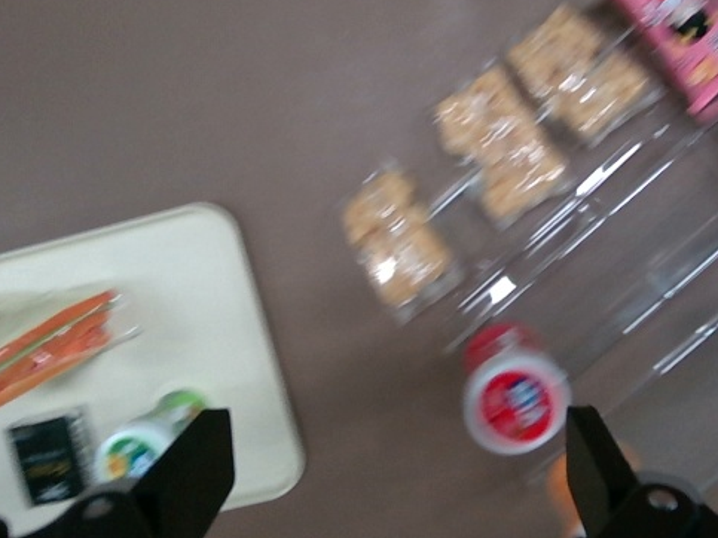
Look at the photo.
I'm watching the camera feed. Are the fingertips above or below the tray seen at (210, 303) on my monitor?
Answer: below
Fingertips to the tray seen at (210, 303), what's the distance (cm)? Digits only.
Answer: 39
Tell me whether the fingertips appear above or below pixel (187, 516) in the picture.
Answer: above
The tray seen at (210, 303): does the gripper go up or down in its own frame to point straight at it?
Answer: down
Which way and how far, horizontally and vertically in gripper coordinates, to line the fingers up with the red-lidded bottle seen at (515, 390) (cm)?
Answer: right: 5 and down: 7
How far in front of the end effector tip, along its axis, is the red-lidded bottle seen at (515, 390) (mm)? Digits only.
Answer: 161
